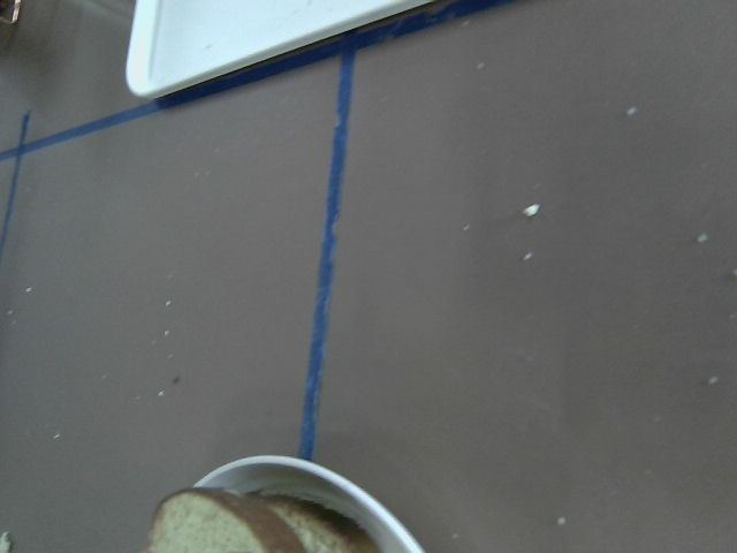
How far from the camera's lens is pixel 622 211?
205 millimetres

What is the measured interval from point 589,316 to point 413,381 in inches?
3.20

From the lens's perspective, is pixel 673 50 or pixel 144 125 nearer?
pixel 673 50

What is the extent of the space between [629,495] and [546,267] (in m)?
0.089

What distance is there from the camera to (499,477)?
214 mm

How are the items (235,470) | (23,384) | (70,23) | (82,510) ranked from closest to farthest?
1. (235,470)
2. (82,510)
3. (23,384)
4. (70,23)

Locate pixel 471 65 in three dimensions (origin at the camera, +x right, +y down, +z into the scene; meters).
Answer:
(0.048, -0.100, 0.254)

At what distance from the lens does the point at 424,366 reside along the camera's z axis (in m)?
0.241

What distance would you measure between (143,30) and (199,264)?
0.205m

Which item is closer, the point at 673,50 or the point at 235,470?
the point at 673,50

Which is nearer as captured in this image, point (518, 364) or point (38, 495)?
point (518, 364)

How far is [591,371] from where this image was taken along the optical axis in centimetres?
20.2

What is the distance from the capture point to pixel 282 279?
0.298 meters

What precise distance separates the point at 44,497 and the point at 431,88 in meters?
0.400

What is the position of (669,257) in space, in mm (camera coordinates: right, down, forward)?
(109, -6, 194)

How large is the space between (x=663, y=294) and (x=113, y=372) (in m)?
0.344

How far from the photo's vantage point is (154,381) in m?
0.346

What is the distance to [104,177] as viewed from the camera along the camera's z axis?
425 mm

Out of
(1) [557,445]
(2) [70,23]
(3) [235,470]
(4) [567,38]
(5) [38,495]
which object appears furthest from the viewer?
(2) [70,23]

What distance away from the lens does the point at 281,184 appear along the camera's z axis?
0.312 meters

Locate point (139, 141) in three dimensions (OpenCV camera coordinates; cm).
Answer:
(-17.5, -10.2, 40.5)

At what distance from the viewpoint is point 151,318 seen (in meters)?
0.360

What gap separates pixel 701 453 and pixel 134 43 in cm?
44.4
